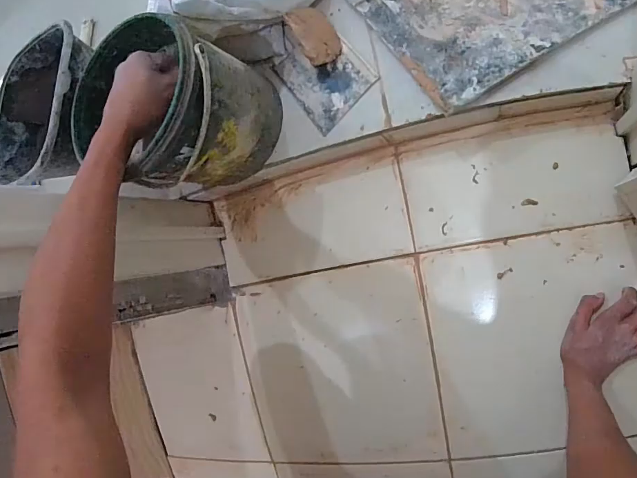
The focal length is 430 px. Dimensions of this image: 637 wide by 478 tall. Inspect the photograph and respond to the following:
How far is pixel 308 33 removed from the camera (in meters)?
0.479

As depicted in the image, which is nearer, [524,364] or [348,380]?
[524,364]

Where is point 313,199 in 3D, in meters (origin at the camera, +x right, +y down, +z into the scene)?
(-0.007, -0.055, 0.596)

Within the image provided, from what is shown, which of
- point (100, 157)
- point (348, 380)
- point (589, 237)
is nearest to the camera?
point (100, 157)

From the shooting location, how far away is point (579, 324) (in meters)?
0.436

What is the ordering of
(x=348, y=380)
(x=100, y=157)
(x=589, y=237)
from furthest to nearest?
(x=348, y=380) > (x=589, y=237) > (x=100, y=157)

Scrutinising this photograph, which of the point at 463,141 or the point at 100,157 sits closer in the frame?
the point at 100,157

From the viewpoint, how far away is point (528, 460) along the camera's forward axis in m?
0.485

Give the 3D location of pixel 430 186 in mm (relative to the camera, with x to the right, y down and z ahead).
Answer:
(141, -68, 530)

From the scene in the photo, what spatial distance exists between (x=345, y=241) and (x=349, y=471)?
0.356 m

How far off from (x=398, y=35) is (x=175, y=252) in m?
0.436

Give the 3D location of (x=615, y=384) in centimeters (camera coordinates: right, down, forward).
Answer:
(38.7, 18.4, 43.4)

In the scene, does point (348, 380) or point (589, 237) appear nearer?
point (589, 237)

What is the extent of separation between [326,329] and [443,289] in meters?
0.176

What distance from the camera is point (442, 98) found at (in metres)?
0.441

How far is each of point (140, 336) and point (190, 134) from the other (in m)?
0.501

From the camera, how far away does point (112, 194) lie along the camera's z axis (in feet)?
1.132

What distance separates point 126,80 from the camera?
378 millimetres

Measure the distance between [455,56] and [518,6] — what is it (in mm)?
105

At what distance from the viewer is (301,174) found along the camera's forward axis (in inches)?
23.54

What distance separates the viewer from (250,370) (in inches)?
25.84

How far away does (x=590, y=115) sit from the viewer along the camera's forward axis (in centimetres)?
43.8

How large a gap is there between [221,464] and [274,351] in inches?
10.24
